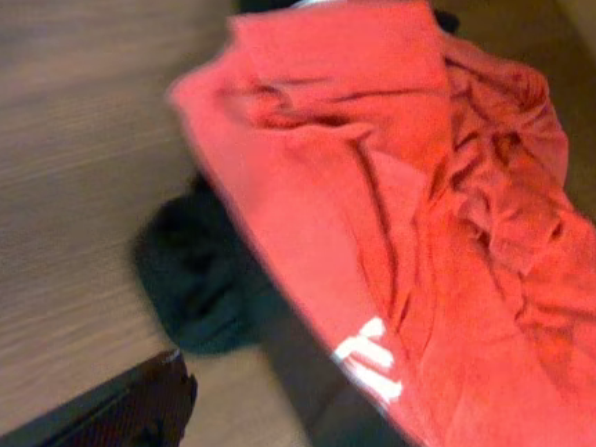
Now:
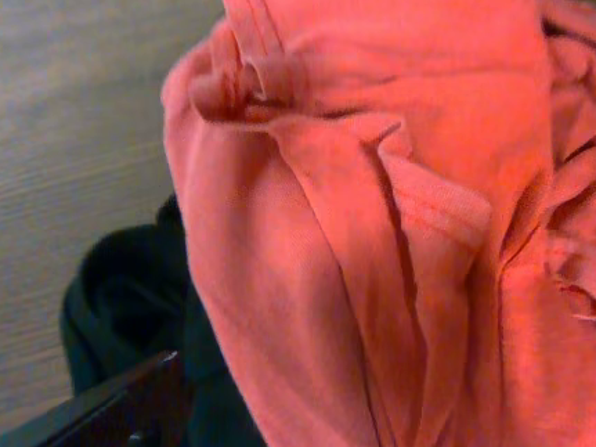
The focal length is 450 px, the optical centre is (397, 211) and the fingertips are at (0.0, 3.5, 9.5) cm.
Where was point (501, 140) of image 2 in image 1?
[425, 136]
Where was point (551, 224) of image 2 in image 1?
[453, 185]
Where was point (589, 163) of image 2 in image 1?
[471, 149]
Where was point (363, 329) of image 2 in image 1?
[361, 249]
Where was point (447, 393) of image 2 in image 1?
[409, 280]
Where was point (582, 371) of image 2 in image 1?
[470, 264]
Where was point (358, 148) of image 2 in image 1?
[346, 143]
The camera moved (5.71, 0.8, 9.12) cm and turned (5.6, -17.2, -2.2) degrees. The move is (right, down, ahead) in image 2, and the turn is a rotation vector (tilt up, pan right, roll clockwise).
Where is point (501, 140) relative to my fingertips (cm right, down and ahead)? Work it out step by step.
In image 1: (425, 136)
Lens distortion: small
With the camera's turn undone = (425, 136) rotated by (-5.6, 17.2, 2.2) degrees = (569, 181)
Parallax in x = 569 - 501 = 68 px
Pixels from centre = 569 - 397 = 172 px
Depth = (focal length * move right - pixels from centre * move ahead) / parallax = (450 * 5.71 - 172 * 9.12) / 68 = (2569.5 - 1568.64) / 68 = 1000.86 / 68 = 14.7 cm
Right of the camera = (x - centre x) * depth / focal length = (501 - 397) * 14.7 / 450 = 3.4 cm
Down from the camera = (y - centre y) * depth / focal length = (140 - 211) * 14.7 / 450 = -2.3 cm
From the fingertips = (right, down, depth) - fingertips = (3.4, -2.3, 14.7) - (0.0, 3.5, 9.5) = (3.4, -5.8, 5.2) cm
Between the fingers? no
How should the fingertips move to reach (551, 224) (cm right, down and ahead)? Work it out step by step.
In image 1: (453, 185)
Lens distortion: small
With the camera's turn undone = (453, 185) rotated by (-5.6, 17.2, 2.2) degrees = (600, 234)
Parallax in x = 600 - 551 = 49 px
Pixels from centre = 600 - 397 = 203 px
Depth = (focal length * move right - pixels from centre * move ahead) / parallax = (450 * 5.71 - 203 * 9.12) / 49 = (2569.5 - 1851.36) / 49 = 718.14 / 49 = 14.7 cm
Right of the camera = (x - centre x) * depth / focal length = (551 - 397) * 14.7 / 450 = 5.0 cm
Down from the camera = (y - centre y) * depth / focal length = (224 - 211) * 14.7 / 450 = 0.4 cm
From the fingertips = (right, down, depth) - fingertips = (5.0, 0.4, 14.7) - (0.0, 3.5, 9.5) = (5.0, -3.1, 5.2) cm
Between the fingers? no
